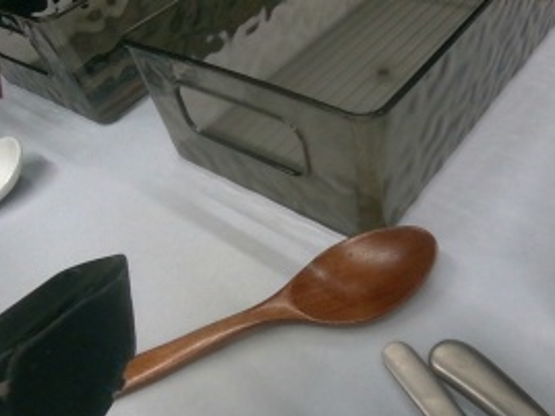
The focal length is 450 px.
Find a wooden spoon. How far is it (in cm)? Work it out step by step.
Location: (365, 274)
Edges: (152, 348), (435, 254)
Apparent span = sqrt((435 - 152)**2 + (348 - 254)**2) = 298 px
Actual span ~ 12.7 cm
Distance = focal length * actual span / apparent span = 450 * 12.7 / 298 = 19.2 cm
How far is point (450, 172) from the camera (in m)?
0.240
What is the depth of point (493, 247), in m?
0.207
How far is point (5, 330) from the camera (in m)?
0.060
